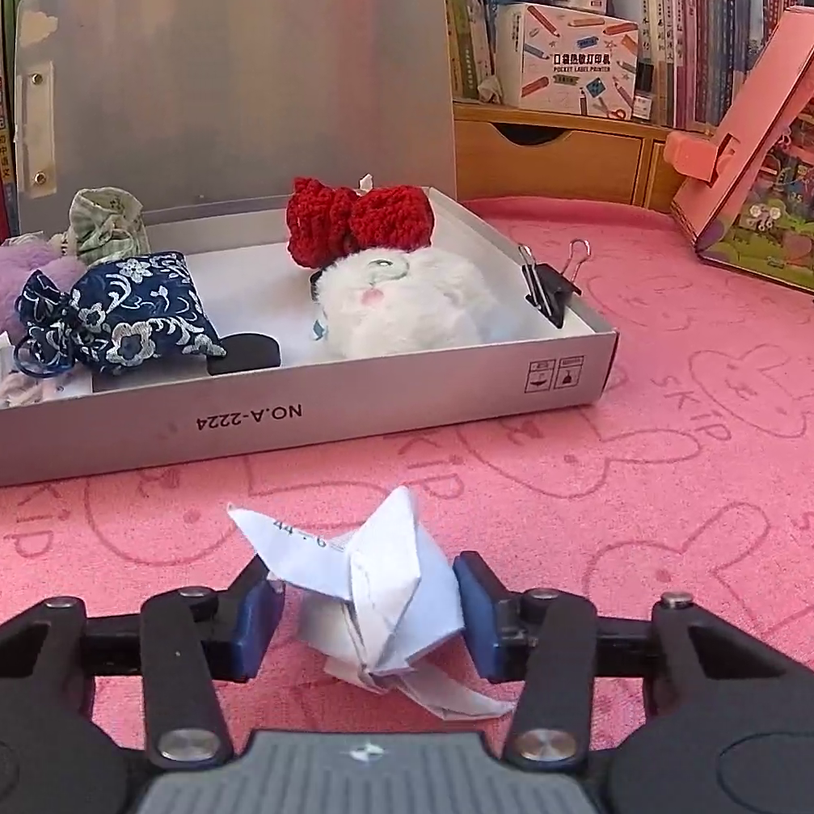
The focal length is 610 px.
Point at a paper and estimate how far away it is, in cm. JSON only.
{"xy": [381, 592], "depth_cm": 12.7}
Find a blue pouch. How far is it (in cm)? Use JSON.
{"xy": [134, 311], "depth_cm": 24.5}
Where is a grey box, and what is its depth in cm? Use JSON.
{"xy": [192, 89], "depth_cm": 36.7}
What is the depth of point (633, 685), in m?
0.145
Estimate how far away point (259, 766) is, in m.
0.056
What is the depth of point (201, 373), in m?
0.263
